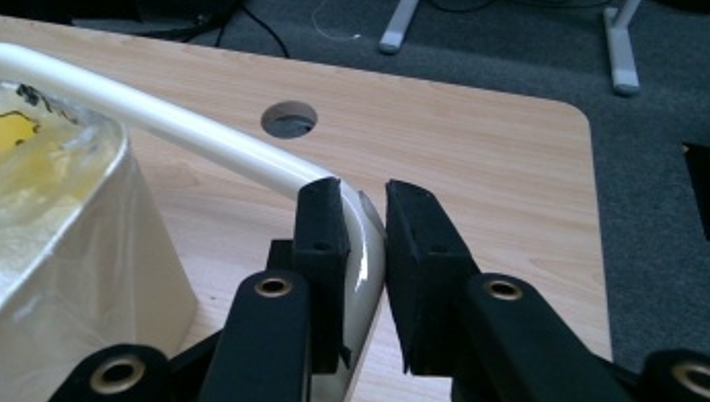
In this image, which is closer: point column 577, row 368 or point column 154, row 265? point column 577, row 368
Looking at this photo, what's the depth of point column 56, row 353? Round it. Say it as you would aloud. sixteen centimetres
Tell me the distance from the camera to point column 417, row 226. Round it. Say it as you would aloud. eight centimetres
In this photo, does point column 493, row 64 lie less than 400 centimetres from the point the shot was taken from? yes
